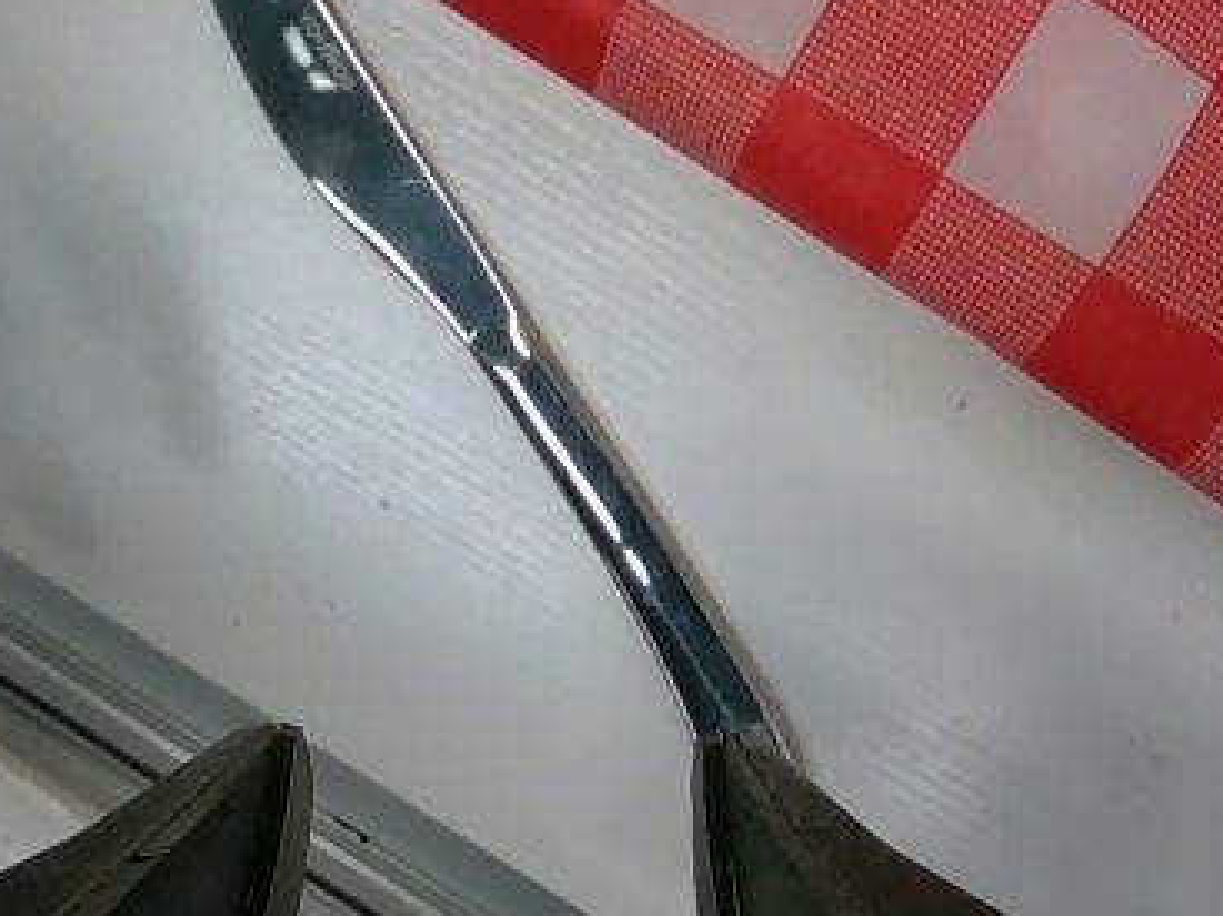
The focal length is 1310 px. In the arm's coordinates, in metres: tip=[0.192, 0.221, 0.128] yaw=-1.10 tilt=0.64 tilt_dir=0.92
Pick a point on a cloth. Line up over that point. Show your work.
Cloth: at (1194, 98)
Spot straight below the gripper: (701, 520)
Gap right in the image ≈ 0.075 m
Gap up in the image ≈ 0.075 m
Image right, in the arm's axes = (cos(yaw), sin(yaw)) = (cos(-1.10), sin(-1.10)) = (0.454, -0.891)
Image up, in the arm's axes = (-sin(yaw), cos(yaw)) = (0.891, 0.454)
Move = gap right · image right + gap up · image up = 0.075 · (0.454, -0.891) + 0.075 · (0.891, 0.454) = (0.101, -0.033) m
Target = tip + move = (0.192, 0.221) + (0.101, -0.033) = (0.293, 0.188) m
Length of the move = √(0.101² + (-0.033)²) = 0.106 m
Lined up before moving (within 0.02 m)? 0.106 ≥ 0.02, so no
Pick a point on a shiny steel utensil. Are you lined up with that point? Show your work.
Shiny steel utensil: at (321, 98)
Spot straight below the gripper: (701, 520)
Gap right in the image ≈ -0.075 m
Gap up in the image ≈ 0.078 m
Image right, in the arm's axes = (cos(yaw), sin(yaw)) = (cos(-1.10), sin(-1.10)) = (0.454, -0.891)
Image up, in the arm's axes = (-sin(yaw), cos(yaw)) = (0.891, 0.454)
Move = gap right · image right + gap up · image up = -0.075 · (0.454, -0.891) + 0.078 · (0.891, 0.454) = (0.035, 0.102) m
Target = tip + move = (0.192, 0.221) + (0.035, 0.102) = (0.227, 0.323) m
Length of the move = √(0.035² + 0.102²) = 0.108 m
Lined up (within 0.02 m)? 0.108 ≥ 0.02, so no
